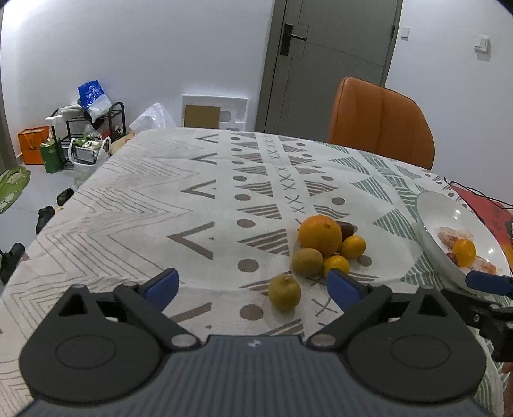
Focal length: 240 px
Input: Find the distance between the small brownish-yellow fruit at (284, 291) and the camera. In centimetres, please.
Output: 17cm
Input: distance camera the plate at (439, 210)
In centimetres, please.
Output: 30cm
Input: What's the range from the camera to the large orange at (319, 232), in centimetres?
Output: 21cm
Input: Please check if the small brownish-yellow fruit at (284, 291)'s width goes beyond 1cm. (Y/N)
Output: Y
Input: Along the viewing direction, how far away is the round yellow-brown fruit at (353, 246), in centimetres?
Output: 22cm
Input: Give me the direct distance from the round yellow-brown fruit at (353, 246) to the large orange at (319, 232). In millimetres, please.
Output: 44mm
